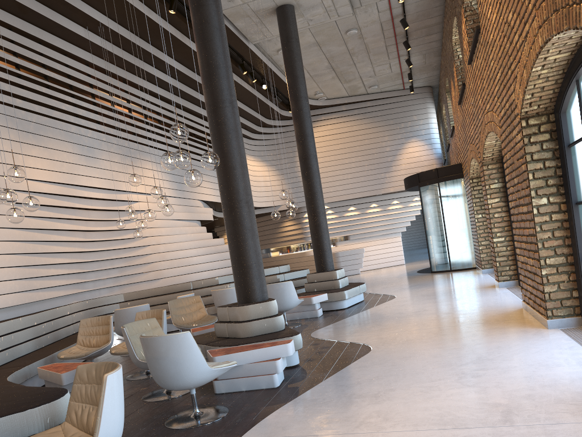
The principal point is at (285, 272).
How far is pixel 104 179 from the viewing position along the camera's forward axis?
914cm

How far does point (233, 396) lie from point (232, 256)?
182cm

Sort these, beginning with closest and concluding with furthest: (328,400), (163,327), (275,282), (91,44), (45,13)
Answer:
(328,400)
(163,327)
(45,13)
(91,44)
(275,282)

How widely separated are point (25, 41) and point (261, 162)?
10.3m

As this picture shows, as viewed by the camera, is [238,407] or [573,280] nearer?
[238,407]

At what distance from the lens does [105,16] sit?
8.74 meters

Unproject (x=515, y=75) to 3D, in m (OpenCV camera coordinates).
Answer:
(2.34, -2.00, 5.08)

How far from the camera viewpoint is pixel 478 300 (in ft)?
25.9

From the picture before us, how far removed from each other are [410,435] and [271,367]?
1.84 meters

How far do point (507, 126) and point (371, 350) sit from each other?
3.13m

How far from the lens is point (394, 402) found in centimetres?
375

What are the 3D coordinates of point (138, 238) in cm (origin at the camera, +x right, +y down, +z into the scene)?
(-258, -60, 884)

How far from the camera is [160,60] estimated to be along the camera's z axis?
413 inches

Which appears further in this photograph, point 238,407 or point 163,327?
point 163,327

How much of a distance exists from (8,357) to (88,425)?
4.34 meters

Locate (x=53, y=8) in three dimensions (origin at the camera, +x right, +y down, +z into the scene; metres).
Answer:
(-3.66, -4.16, 7.90)

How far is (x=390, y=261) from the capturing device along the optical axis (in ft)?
63.7

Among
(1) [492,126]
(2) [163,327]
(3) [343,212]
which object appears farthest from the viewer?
(3) [343,212]

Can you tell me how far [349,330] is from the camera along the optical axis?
23.1ft

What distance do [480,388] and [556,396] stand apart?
532mm

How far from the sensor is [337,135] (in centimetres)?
1773

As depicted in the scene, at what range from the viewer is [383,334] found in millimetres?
6387
